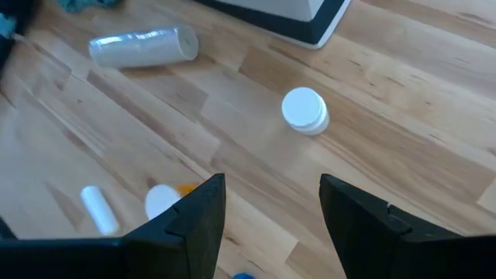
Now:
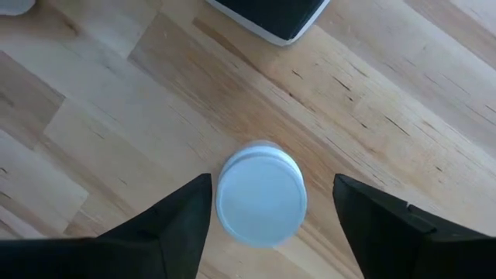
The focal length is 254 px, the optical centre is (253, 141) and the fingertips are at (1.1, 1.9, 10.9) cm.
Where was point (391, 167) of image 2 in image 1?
[393, 106]
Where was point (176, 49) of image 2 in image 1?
[261, 62]
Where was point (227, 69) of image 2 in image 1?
[290, 68]
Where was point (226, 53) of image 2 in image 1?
[288, 59]
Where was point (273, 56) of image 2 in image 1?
[313, 56]
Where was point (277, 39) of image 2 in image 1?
[311, 45]
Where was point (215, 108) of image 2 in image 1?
[284, 88]
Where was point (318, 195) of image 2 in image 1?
[346, 128]
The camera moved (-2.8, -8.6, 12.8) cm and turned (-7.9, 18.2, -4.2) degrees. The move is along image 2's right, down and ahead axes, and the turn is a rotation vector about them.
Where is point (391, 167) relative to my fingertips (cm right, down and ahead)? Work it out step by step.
Same point in image 1: (393, 106)
Lens distortion: small
With the camera's turn undone = (393, 106) rotated by (7.9, -18.2, 4.2) degrees = (306, 82)
Shift in x = 306 - 391 = -85 px
Pixels from centre = 306 - 253 = 53 px
Depth = (focal length * move right - pixels from centre * move ahead) / shift = (254 * (-2.8) - 53 * 12.8) / (-85) = (-711.2 - 678.4) / (-85) = -1389.6 / (-85) = 16.3 cm
Right of the camera = (x - centre x) * depth / focal length = (391 - 253) * 16.3 / 254 = 8.9 cm
Down from the camera = (y - centre y) * depth / focal length = (167 - 141) * 16.3 / 254 = 1.7 cm
From the fingertips = (right, down, depth) - fingertips = (8.9, 1.7, 16.3) - (1.1, 1.9, 10.9) = (7.8, -0.2, 5.4) cm
Would the fingertips close on that exact spot? no
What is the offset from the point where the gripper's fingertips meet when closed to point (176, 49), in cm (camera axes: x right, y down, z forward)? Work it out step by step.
Same point in image 1: (261, 62)
Lens distortion: small
With the camera's turn undone = (261, 62) rotated by (7.9, -18.2, 4.2) degrees = (184, 15)
Shift in y = 15 - 49 = -34 px
Pixels from centre = 15 - 141 = -126 px
Depth = (focal length * move down - pixels from centre * move ahead) / shift = (254 * (-8.6) - (-126) * 12.8) / (-34) = (-2184.4 - (-1612.8)) / (-34) = -571.6 / (-34) = 16.8 cm
Right of the camera = (x - centre x) * depth / focal length = (176 - 253) * 16.8 / 254 = -5.1 cm
Down from the camera = (y - centre y) * depth / focal length = (49 - 141) * 16.8 / 254 = -6.1 cm
From the fingertips = (right, down, depth) - fingertips = (-5.1, -6.1, 16.8) - (1.1, 1.9, 10.9) = (-6.2, -8.0, 5.9) cm
Would the fingertips close on that exact spot? no
